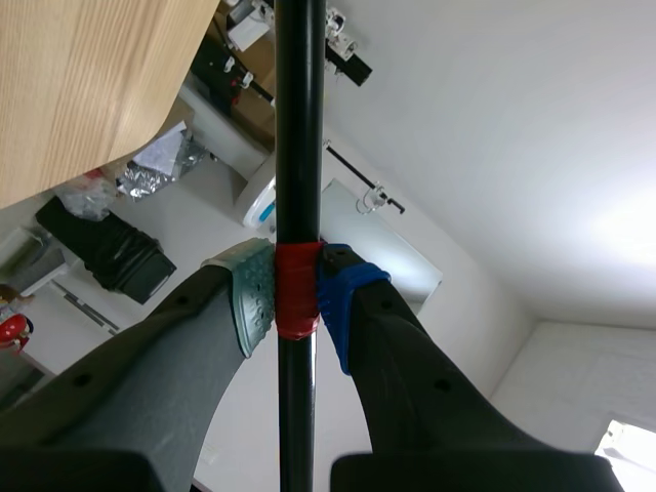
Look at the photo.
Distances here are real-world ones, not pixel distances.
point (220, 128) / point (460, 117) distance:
1.2 meters
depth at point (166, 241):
2.2 meters
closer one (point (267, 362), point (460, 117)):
point (460, 117)
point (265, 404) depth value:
2.3 meters
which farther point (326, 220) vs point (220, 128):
point (326, 220)
